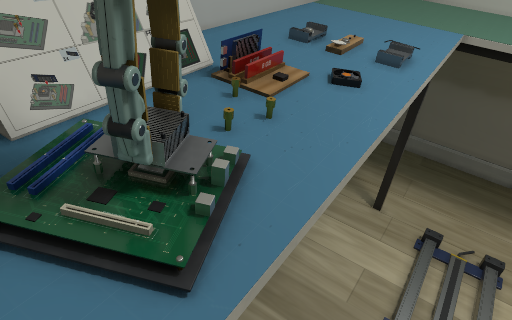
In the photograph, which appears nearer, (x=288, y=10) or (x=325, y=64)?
(x=325, y=64)

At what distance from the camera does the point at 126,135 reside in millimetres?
322

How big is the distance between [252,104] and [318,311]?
0.857m

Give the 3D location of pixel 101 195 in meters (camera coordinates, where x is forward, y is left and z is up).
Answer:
(0.370, 0.161, -0.037)

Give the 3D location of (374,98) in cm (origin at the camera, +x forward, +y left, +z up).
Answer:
(69.8, -23.2, 12.1)

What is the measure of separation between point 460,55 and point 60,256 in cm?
196.2

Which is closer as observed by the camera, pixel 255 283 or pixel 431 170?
pixel 255 283

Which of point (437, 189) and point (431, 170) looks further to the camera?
point (431, 170)

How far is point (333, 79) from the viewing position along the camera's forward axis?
733 millimetres

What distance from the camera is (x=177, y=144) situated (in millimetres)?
392

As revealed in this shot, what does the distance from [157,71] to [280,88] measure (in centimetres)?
33.0

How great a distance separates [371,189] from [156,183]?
60.73 inches

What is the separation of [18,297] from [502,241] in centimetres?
179.9

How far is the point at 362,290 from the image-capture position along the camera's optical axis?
4.193ft

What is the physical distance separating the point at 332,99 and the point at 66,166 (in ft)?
1.538

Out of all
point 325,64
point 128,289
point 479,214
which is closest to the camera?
point 128,289

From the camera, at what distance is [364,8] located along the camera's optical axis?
1439 mm

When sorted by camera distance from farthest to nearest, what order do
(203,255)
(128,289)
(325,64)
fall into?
1. (325,64)
2. (203,255)
3. (128,289)

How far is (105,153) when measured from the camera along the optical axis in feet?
1.249

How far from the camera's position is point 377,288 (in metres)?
1.291

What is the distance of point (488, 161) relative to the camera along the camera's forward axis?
189.7cm

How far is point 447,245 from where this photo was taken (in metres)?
1.499

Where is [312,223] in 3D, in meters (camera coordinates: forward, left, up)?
(0.424, -0.067, -0.076)
